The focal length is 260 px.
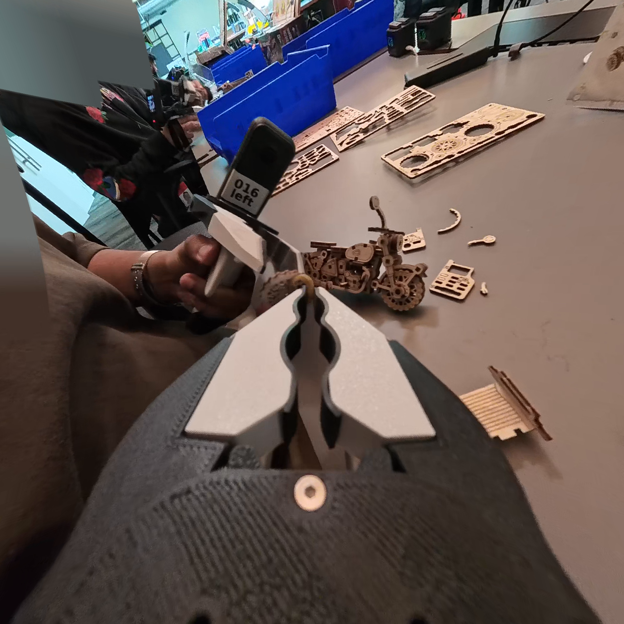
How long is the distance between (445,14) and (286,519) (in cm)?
87.6

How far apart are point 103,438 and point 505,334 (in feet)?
0.915

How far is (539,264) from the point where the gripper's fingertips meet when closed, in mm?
185

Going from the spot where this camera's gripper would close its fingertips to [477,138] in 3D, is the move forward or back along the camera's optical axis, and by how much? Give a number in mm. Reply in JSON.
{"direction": "forward", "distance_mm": 169}

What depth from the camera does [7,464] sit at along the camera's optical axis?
12.0 cm

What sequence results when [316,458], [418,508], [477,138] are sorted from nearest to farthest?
[418,508], [316,458], [477,138]

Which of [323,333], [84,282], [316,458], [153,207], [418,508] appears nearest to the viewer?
[418,508]

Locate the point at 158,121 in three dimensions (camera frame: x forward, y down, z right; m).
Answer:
(1.057, -0.770, -0.619)

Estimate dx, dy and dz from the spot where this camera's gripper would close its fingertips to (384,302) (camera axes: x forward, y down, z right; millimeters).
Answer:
(71, 6, 62)

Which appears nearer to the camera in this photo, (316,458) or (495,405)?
(495,405)

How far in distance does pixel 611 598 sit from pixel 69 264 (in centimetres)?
41.6

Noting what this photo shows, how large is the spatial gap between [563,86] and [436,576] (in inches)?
20.79

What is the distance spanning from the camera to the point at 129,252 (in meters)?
0.327

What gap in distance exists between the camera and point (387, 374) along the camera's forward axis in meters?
0.080

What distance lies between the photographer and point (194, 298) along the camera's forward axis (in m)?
0.251

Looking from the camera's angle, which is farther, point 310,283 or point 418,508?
point 310,283

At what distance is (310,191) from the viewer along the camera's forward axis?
0.411 metres

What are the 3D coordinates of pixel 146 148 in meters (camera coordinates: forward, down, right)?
(0.909, -0.567, -0.575)

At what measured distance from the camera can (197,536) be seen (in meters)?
0.044

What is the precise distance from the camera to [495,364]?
0.569ft

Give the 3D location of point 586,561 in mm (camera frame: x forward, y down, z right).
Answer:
(114, 109, 120)

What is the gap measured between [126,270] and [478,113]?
1.649 feet

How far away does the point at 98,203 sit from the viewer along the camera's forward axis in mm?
4077

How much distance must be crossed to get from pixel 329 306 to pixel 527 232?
21.8 cm

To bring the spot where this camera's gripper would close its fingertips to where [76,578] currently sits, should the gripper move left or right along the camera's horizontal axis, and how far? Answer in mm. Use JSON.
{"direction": "left", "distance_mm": 38}

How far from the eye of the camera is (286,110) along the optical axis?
1.822 ft

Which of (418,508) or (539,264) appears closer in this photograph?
(418,508)
